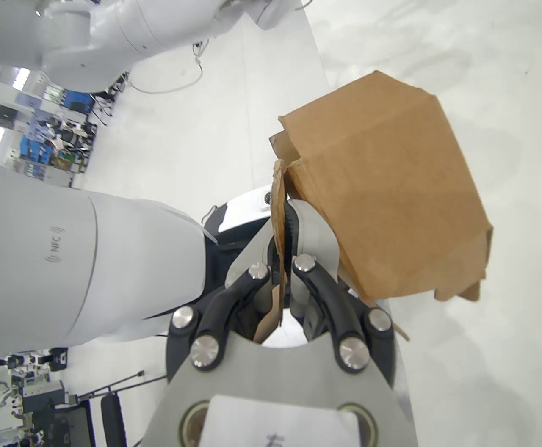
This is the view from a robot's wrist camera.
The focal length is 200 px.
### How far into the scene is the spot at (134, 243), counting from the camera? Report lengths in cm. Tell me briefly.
Seen from the camera, the spot at (134, 243) lies at a depth of 27.2cm.

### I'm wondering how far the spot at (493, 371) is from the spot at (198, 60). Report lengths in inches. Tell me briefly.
The real-world distance between the spot at (198, 60) and the spot at (493, 371) is approximately 108.1in.

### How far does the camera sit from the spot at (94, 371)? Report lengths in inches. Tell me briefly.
From the lens, the spot at (94, 371) is about 79.2in away.

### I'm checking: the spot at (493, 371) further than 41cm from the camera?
Nope

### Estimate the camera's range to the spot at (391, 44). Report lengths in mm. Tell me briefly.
The spot at (391, 44) is at a depth of 267mm.

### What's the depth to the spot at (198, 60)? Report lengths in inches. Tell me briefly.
The estimated depth of the spot at (198, 60) from the camera is 79.6in.

